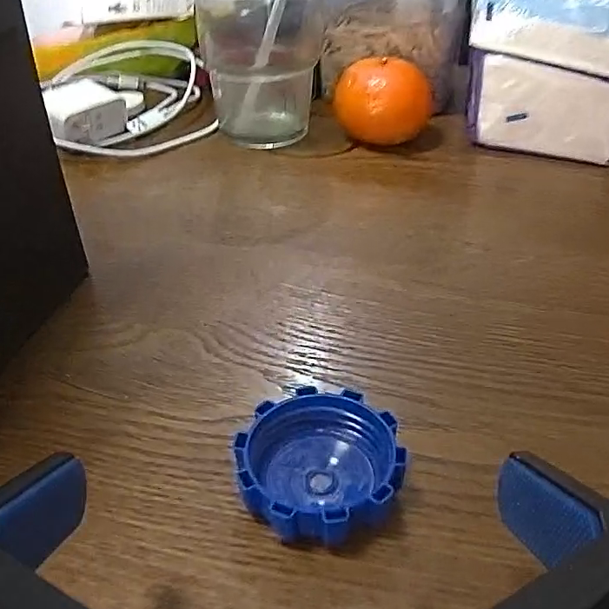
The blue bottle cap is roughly 2.0 inches across.
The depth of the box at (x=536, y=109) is 15.3 inches.
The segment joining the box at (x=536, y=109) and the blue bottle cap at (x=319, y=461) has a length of 11.6 inches.
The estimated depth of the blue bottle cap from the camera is 8.1 inches.
